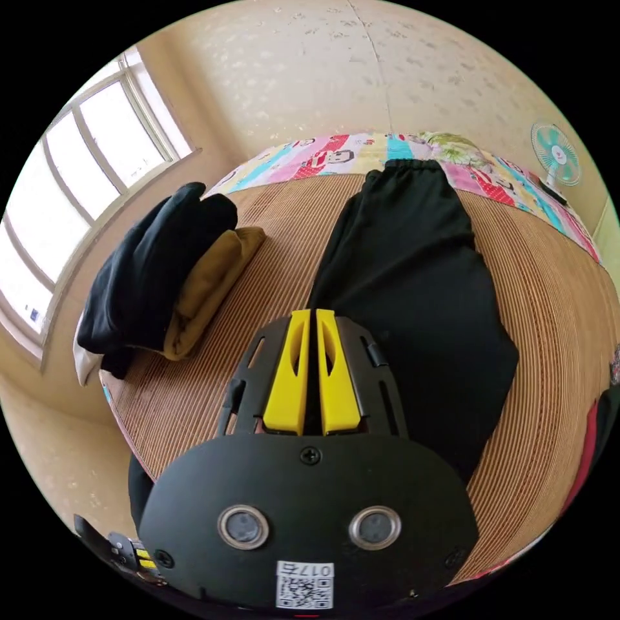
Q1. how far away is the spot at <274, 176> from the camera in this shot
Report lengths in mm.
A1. around 481 mm

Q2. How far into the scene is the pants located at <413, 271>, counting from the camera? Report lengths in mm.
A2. around 168 mm

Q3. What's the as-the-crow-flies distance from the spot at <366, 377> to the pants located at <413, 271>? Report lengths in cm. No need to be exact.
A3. around 14 cm

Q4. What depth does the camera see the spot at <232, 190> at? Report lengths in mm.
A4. around 534 mm

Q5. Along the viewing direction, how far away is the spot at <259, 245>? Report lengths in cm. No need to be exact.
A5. around 29 cm

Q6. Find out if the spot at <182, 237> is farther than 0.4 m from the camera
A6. no

